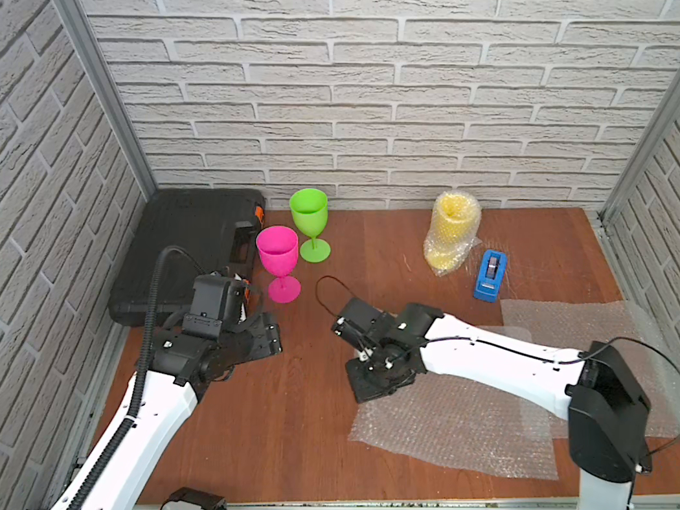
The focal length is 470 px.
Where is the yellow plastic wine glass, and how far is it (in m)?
(454, 230), 1.001 m
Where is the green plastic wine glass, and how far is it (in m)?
(310, 207), 1.040 m
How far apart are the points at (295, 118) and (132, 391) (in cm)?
73.4
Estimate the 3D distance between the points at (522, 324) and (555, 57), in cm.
55.5
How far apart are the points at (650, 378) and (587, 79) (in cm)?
62.2
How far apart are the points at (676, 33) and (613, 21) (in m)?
0.131
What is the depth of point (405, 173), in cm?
117.9
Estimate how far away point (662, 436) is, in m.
0.857
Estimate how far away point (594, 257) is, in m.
1.150
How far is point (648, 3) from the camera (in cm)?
86.5
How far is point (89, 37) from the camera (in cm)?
89.5
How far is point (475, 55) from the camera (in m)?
0.942
